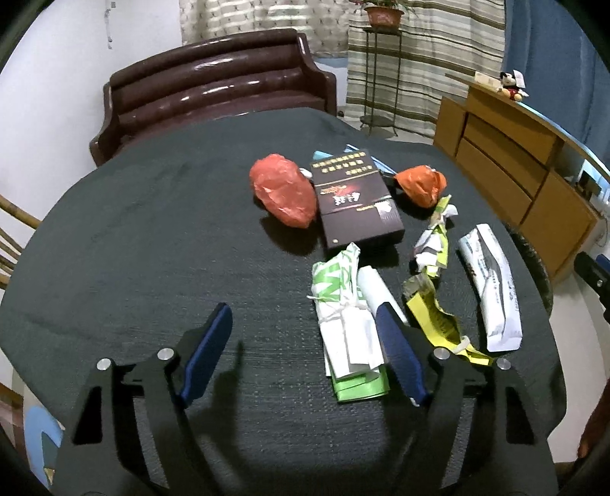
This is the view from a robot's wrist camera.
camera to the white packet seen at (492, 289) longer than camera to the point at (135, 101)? no
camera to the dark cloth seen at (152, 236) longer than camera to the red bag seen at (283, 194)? yes
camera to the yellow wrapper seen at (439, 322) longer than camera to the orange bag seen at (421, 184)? no
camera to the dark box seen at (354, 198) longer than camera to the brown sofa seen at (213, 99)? no
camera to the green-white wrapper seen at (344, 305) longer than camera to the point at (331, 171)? no
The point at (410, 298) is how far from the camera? roughly 13 cm
